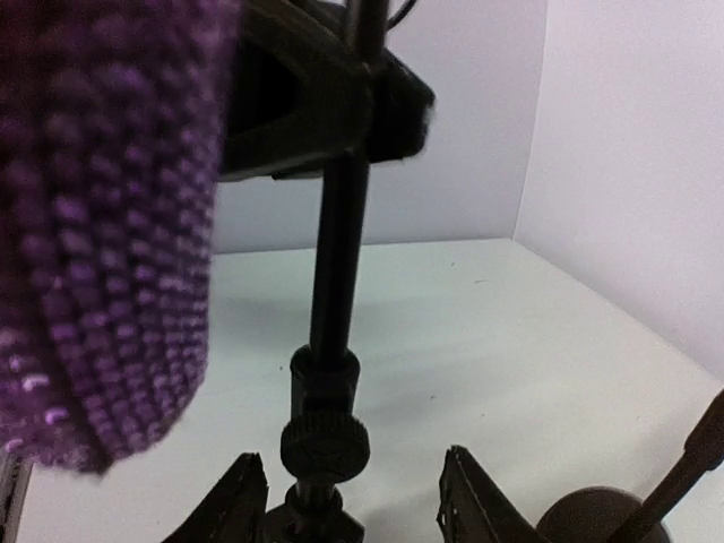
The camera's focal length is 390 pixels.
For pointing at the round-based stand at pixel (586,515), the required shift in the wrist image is down.
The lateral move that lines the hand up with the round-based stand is 16 centimeters to the right.
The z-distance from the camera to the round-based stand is 19 centimeters.
